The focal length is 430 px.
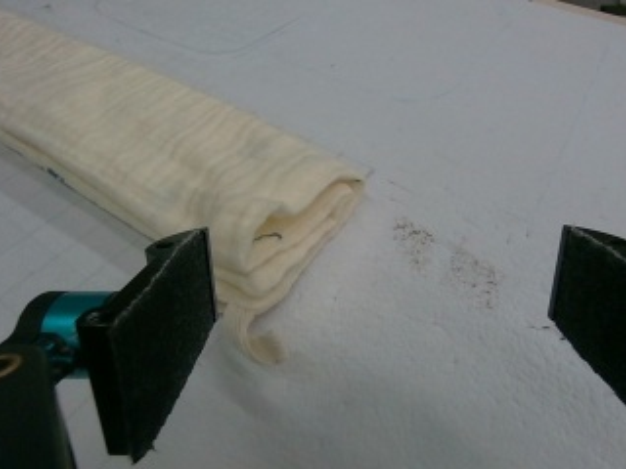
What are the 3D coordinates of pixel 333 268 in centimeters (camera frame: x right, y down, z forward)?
(0.8, 1.4, 16.9)

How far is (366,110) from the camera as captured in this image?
239mm

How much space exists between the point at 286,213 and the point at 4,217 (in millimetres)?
126

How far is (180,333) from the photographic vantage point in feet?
0.277

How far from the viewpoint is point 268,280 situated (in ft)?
0.503

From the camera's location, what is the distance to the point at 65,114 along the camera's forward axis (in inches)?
8.34

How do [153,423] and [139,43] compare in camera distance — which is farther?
[139,43]

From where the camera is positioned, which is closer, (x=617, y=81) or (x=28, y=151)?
(x=28, y=151)

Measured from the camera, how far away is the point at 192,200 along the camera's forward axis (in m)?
0.172

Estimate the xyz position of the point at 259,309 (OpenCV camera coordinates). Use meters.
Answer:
(-0.019, 0.027, 0.153)

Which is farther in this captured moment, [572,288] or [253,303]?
[253,303]

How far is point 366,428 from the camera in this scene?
0.130m

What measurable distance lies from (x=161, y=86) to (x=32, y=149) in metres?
0.067

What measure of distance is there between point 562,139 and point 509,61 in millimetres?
84

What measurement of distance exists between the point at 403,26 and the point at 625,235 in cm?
21.3

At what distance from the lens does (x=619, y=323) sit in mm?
76

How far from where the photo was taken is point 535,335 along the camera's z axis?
0.149 m

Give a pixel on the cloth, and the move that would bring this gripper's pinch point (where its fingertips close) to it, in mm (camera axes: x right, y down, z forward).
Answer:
(149, 155), offset (-87, -41, 80)
